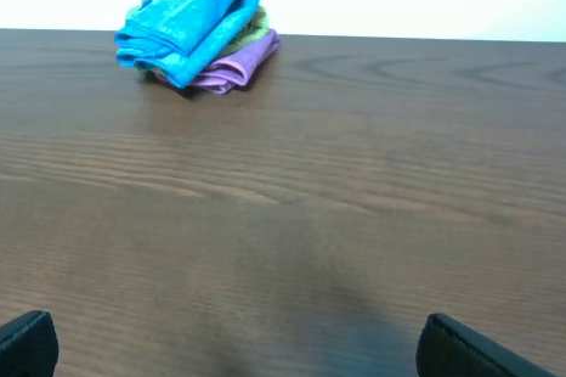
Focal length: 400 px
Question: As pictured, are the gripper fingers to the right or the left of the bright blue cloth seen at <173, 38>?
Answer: right

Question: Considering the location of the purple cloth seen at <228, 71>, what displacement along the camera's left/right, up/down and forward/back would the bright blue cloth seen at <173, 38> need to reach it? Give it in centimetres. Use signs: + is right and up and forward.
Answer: (5.5, -1.7, 5.1)

